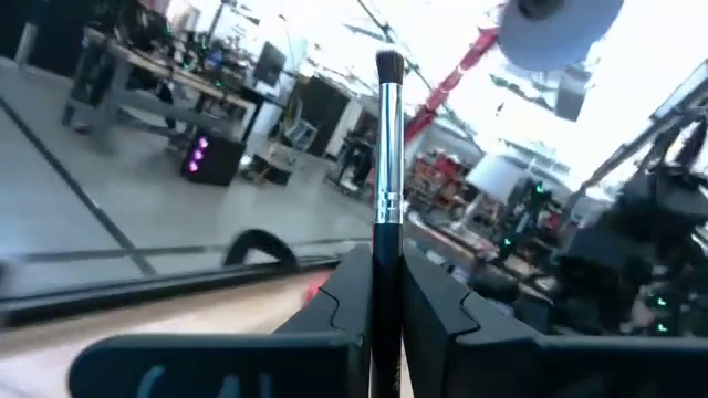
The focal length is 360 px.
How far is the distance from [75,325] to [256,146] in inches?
182.26

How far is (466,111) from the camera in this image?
15.955 feet

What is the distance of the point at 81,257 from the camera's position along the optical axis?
5.399 feet

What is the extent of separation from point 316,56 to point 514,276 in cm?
429.4

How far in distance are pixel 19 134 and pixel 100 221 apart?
1202 millimetres

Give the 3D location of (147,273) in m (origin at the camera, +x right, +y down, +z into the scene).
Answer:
(-1.031, 0.351, 1.757)

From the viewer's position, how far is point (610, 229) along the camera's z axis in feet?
0.995

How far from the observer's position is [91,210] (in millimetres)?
2037

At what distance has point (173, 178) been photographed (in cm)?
307.8

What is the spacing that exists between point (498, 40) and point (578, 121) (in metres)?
4.585

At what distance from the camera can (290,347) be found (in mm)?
34

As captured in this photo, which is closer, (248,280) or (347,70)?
(248,280)

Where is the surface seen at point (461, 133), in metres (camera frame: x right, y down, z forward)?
(1.486, -0.977, 5.042)

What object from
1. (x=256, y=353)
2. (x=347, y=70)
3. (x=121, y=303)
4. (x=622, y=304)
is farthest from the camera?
(x=347, y=70)

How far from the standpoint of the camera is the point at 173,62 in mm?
3257

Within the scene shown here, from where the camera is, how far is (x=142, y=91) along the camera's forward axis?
10.374 feet

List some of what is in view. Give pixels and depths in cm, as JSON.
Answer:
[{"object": "slim makeup brush", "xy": [386, 166], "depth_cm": 9.7}]
